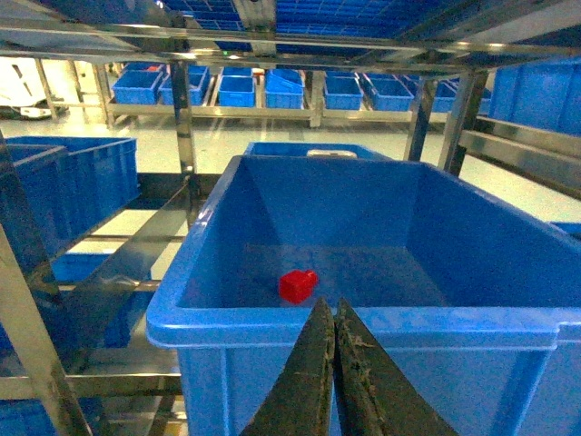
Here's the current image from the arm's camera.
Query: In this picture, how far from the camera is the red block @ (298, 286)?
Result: Looks like 0.510 m.
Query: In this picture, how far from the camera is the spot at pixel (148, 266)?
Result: Looks like 0.685 m.
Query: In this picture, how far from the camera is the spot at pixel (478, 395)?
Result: Looks like 0.239 m.
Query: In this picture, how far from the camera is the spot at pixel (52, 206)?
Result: Looks like 0.612 m.
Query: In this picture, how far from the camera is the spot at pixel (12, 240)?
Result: Looks like 0.313 m.
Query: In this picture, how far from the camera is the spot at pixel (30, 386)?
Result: Looks like 0.389 m.
